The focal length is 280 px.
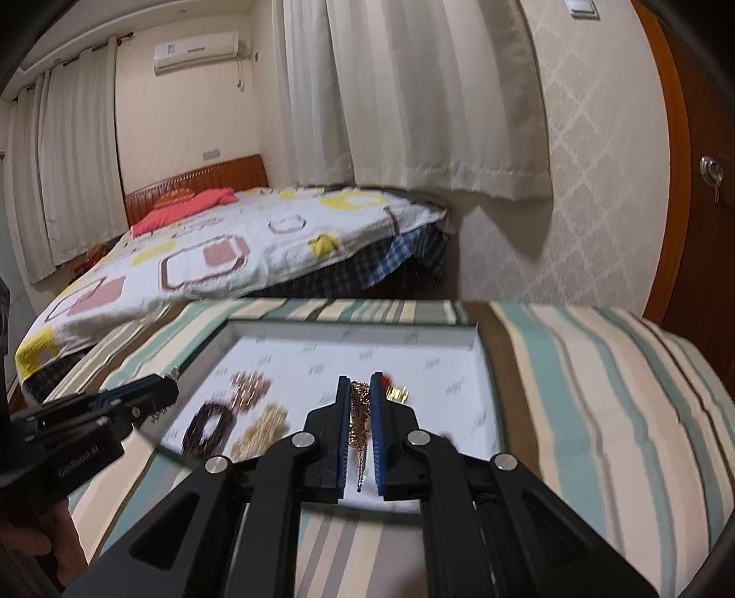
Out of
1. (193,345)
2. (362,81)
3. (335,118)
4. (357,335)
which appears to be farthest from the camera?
(335,118)

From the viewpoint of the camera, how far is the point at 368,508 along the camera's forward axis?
0.540 feet

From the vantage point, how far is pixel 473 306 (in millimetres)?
412

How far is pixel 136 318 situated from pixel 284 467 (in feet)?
2.19

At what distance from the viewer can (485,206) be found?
0.77 metres

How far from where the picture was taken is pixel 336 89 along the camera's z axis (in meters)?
0.98

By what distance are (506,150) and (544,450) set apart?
66.8 centimetres

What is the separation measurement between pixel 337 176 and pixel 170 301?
38.96 inches

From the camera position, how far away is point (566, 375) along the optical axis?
24.7 centimetres

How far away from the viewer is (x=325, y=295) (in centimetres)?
83.0

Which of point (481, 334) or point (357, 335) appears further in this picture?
point (357, 335)

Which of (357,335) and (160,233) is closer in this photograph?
(357,335)

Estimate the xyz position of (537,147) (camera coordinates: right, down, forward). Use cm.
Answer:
(45.5, -42.5, 51.2)

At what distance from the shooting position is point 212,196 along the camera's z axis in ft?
6.01

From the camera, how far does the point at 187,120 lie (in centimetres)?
177.7

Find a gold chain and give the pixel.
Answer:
[361,414]

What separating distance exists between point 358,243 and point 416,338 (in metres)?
0.52

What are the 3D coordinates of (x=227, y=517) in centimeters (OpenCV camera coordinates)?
(-3.1, 4.8, 4.9)
